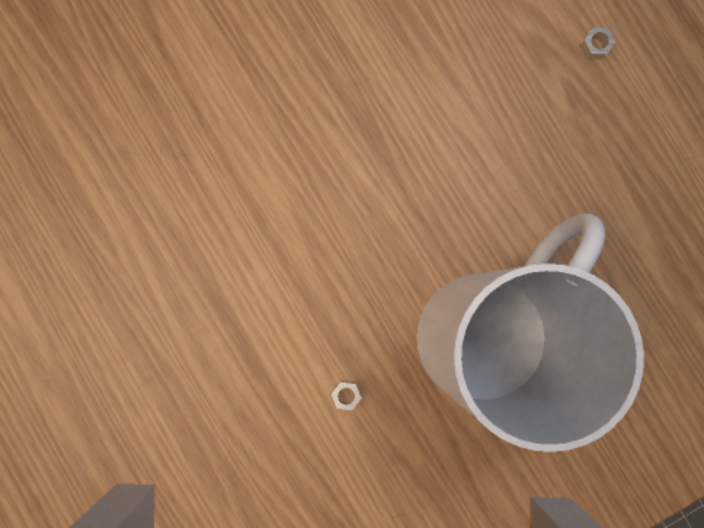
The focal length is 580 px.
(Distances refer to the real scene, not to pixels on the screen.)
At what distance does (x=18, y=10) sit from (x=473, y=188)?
30.9cm

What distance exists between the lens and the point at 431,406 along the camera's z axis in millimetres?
356

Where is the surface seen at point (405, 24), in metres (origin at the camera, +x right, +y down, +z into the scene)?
(0.032, -0.149, 0.369)

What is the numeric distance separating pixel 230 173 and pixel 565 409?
23.3 cm

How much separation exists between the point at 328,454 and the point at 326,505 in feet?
0.103

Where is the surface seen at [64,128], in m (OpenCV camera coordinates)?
(-0.182, -0.086, 0.358)

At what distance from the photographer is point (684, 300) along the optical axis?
365mm

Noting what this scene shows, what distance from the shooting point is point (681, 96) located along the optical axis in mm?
372

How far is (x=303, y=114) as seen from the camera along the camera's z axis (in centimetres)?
36.3

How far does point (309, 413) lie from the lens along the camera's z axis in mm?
353

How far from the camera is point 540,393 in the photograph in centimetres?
32.5

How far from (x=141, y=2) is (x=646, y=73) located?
0.318 m

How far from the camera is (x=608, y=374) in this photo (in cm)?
27.2

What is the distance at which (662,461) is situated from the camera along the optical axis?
0.359m
